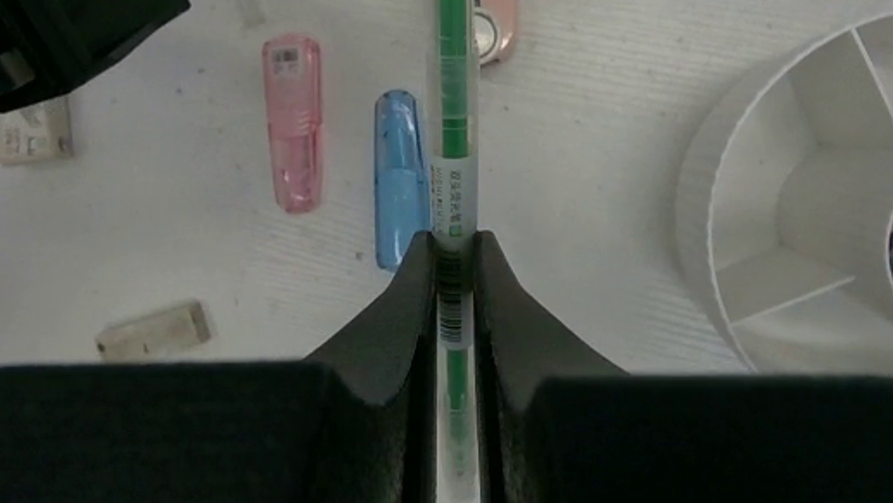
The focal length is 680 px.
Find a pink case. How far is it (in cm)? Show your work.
Position in the image: (291, 56)
Endpoints: (291, 33), (291, 211)
Size in the image = 211 - 33 = 178 px
Actual size: about 8.5 cm
Depth = focal length * actual size / size in the image = 680 * 8.5 / 178 = 32.5 cm
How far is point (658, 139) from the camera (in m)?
0.31
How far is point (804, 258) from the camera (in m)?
0.25
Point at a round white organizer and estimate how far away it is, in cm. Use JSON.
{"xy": [802, 166], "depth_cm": 27.4}
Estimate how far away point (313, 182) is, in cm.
32.6
